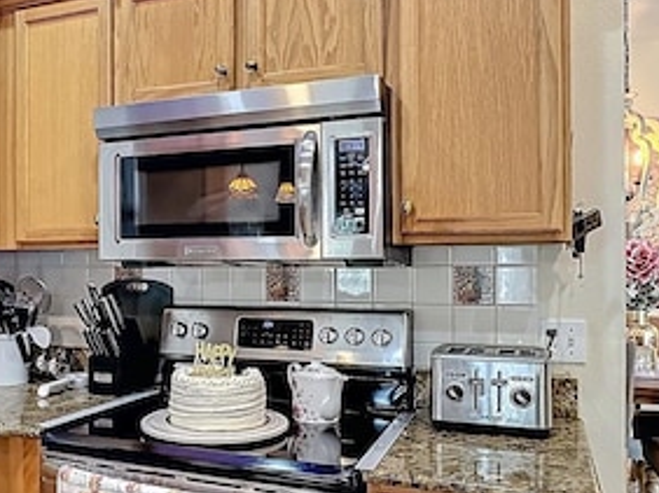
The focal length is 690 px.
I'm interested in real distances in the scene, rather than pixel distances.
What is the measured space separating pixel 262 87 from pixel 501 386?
0.96 metres

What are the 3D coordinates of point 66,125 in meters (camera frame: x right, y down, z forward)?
(-0.85, -0.39, 2.11)

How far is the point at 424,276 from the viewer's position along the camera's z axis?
2.07m

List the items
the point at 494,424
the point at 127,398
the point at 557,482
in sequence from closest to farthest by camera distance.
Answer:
the point at 557,482 → the point at 494,424 → the point at 127,398

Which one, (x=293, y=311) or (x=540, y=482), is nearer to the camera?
(x=540, y=482)

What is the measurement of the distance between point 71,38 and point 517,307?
1.57 meters

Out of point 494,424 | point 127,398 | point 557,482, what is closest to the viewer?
point 557,482

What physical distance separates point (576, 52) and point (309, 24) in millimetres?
724

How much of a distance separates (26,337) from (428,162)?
57.4 inches

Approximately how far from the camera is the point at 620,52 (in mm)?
1976

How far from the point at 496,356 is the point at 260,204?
69 cm

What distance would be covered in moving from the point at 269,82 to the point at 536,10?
26.7 inches

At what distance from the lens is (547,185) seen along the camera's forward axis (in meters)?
1.71

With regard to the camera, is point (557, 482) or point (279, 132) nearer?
point (557, 482)

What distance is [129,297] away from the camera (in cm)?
210

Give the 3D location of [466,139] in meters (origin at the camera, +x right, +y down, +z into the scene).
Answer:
(0.32, -0.26, 1.76)

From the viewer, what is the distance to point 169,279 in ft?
7.58

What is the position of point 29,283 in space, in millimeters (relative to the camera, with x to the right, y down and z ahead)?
(-1137, 141, 2462)

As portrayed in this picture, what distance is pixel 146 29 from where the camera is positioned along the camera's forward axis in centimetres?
200

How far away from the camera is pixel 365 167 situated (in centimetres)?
173

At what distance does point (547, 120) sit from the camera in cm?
171

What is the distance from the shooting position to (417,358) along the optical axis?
2060 mm

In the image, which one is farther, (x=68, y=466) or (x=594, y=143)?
(x=594, y=143)
